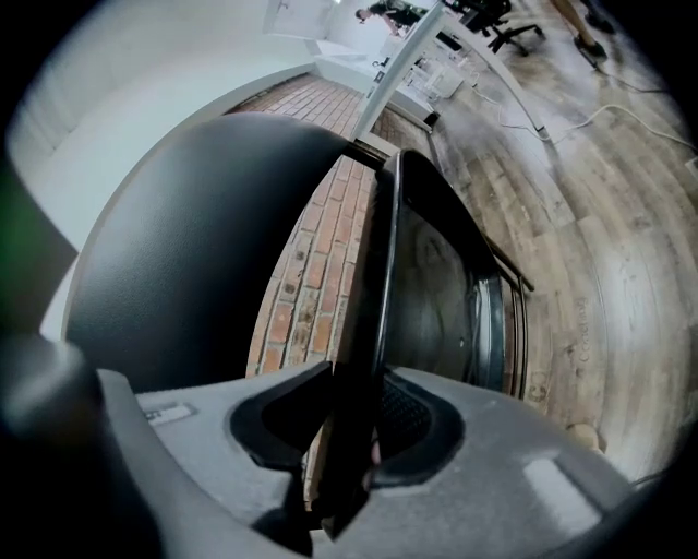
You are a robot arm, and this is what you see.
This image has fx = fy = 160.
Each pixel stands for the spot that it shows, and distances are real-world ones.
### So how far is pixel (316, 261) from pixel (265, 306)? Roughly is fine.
Around 20 cm

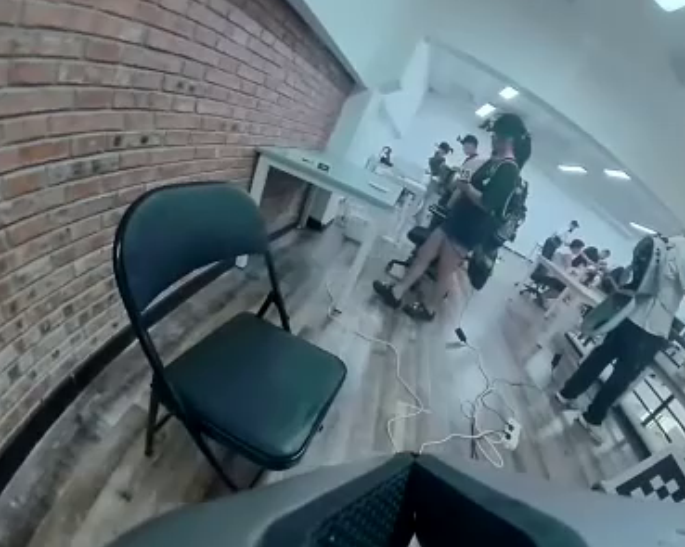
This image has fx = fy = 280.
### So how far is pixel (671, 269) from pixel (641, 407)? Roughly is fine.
Around 170 cm

